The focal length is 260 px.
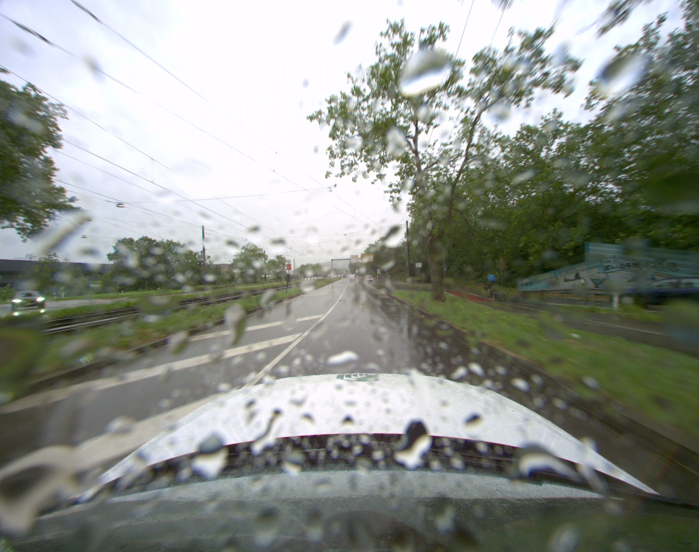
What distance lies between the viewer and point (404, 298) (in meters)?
14.4

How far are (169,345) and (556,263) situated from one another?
28.7 m

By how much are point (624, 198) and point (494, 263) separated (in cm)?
1195

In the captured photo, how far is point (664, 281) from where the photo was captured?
42.3 feet

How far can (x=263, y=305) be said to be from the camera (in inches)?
504

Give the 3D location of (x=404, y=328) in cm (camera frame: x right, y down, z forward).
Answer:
(140, 148, 730)

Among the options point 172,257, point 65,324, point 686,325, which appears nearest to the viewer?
point 686,325

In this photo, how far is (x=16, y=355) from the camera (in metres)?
4.29

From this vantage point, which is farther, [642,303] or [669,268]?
[669,268]

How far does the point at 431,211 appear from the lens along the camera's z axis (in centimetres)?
1193

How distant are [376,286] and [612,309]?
6330 cm

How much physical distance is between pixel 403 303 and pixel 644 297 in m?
11.3

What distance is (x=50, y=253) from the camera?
4954 centimetres

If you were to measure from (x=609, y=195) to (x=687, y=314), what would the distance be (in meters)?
13.9

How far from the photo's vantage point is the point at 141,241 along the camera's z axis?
55.3 meters

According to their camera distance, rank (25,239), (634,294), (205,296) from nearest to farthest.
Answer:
(634,294) < (205,296) < (25,239)

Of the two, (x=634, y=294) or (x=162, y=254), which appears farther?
(x=162, y=254)

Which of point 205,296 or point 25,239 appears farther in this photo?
point 25,239

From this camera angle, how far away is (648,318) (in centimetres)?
915

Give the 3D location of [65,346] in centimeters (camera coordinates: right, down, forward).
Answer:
(-529, 131, 479)

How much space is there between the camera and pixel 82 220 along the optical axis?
2090 centimetres

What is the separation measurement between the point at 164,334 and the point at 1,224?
26.4 metres

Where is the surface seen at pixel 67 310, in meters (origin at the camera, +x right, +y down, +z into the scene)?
(-12.76, 1.60, 11.65)
